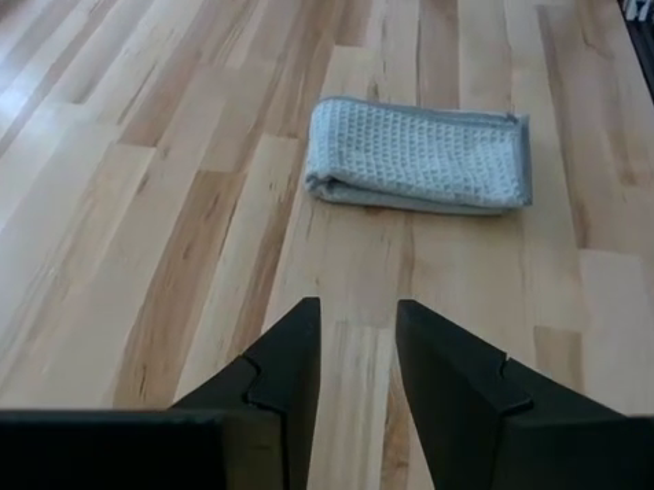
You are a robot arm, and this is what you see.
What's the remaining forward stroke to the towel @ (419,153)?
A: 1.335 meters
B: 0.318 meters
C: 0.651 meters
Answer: B
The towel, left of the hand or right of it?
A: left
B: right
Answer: B
